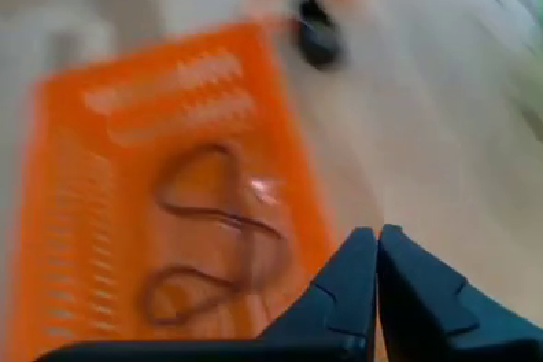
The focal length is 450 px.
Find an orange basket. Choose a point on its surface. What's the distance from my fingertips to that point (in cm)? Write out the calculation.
Where the fingertips would meet: at (381, 245), depth ≈ 10.9 cm
Orange basket: at (174, 244), depth ≈ 21.7 cm
Ahead = object depth − fingertip depth = 21.7 − 10.9 = 10.8 cm
Right of the fingertips ≈ -9.0 cm
Down from the fingertips ≈ 1.8 cm
Distance = √(ahead² + right² + down²) = √(10.8² + (-9.0)² + 1.8²) = 14.2 cm
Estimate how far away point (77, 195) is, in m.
0.20
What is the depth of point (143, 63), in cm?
21.4
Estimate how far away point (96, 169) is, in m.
0.23
